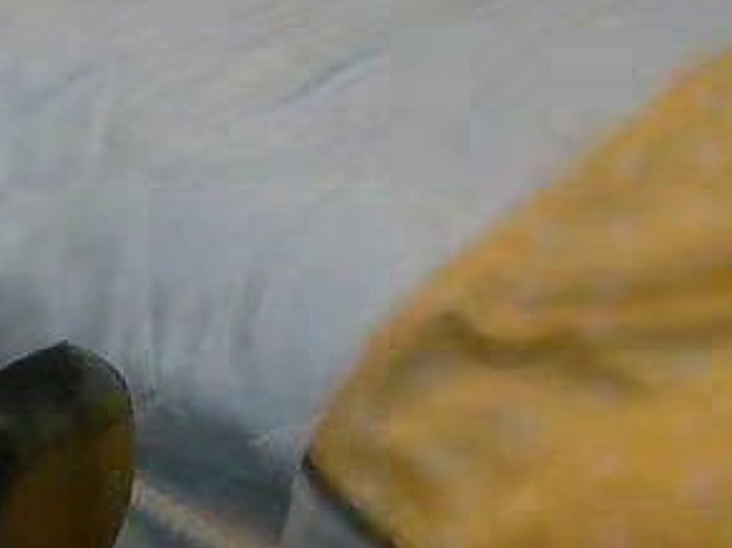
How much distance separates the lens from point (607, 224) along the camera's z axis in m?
0.351

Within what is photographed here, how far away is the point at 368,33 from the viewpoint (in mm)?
510

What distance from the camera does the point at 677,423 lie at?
0.958ft

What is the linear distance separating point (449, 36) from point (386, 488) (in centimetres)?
27.7

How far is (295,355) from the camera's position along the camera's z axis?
0.346 meters

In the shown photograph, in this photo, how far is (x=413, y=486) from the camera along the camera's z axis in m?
0.304

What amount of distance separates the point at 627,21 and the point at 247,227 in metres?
0.262

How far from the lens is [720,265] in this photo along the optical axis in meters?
0.332

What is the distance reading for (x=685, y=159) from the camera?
14.59 inches

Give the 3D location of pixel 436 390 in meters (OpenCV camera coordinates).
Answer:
(0.022, 0.037, 0.319)

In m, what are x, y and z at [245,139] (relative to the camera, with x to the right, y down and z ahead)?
(-0.051, -0.056, 0.428)

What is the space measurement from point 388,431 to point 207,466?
7.0 centimetres

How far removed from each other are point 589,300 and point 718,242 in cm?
5.1

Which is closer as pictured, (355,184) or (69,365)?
(69,365)

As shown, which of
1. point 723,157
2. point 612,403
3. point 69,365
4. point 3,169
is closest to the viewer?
point 69,365

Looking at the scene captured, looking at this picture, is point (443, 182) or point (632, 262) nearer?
point (632, 262)

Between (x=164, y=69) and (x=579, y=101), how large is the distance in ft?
0.626

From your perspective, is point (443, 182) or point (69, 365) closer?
point (69, 365)

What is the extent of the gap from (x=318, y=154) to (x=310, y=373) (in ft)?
0.370

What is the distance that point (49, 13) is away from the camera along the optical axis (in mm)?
517

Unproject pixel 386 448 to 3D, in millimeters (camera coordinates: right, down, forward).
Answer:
(6, 54, 313)

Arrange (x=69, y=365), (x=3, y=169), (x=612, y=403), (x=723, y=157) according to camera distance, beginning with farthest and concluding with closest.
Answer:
(x=3, y=169)
(x=723, y=157)
(x=612, y=403)
(x=69, y=365)

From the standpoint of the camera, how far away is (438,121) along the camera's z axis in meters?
0.442
